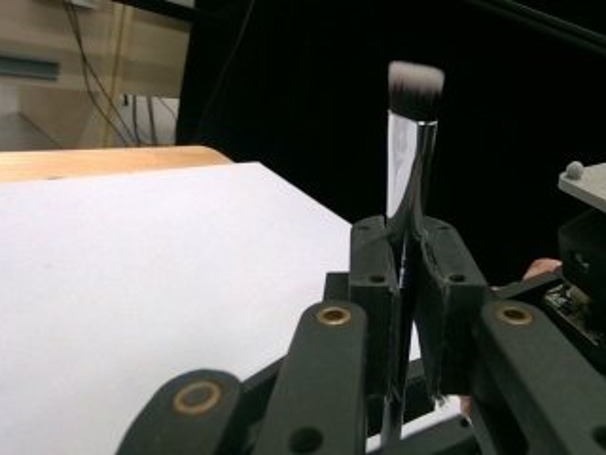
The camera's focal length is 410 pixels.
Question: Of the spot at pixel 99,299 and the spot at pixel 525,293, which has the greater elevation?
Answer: The spot at pixel 525,293.

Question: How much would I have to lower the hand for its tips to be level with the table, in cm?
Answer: 18 cm.

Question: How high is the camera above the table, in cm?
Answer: 23 cm.

